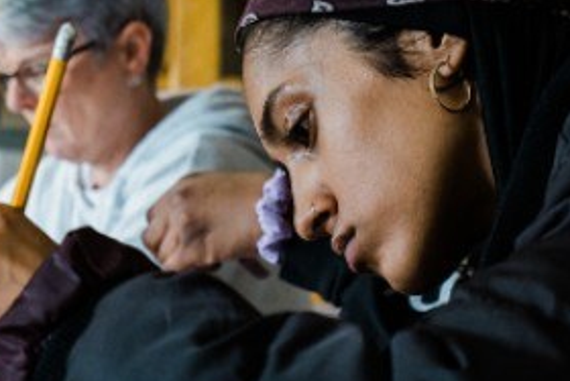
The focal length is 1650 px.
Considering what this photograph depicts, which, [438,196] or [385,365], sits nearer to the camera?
[385,365]

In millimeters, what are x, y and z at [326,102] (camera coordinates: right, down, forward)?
(23, -49, 922)

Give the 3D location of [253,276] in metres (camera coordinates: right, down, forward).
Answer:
(-0.04, 0.10, 2.00)

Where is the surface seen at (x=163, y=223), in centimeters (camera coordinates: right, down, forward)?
(-13, 3, 171)

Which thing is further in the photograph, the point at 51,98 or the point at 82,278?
the point at 51,98

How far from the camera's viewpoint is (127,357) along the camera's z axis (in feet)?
2.22

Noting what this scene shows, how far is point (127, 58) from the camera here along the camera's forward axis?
2.19 metres

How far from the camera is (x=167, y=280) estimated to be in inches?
27.9

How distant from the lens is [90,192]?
91.3 inches

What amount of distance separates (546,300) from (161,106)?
5.53 feet

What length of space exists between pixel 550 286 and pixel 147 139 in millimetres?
1597

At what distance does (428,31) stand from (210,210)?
2.72ft

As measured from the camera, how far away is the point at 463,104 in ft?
3.04

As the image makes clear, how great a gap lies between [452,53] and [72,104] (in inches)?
51.8

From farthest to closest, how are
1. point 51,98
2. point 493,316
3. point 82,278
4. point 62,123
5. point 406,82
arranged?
point 62,123
point 51,98
point 406,82
point 82,278
point 493,316

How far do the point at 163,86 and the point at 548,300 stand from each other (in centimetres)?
346

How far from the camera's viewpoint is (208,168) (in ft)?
6.63

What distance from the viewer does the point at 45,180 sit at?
7.99ft

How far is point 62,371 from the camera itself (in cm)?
72

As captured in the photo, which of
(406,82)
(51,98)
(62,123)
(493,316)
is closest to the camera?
(493,316)

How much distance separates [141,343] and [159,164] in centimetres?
144

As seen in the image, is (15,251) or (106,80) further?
(106,80)

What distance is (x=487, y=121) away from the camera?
2.98ft
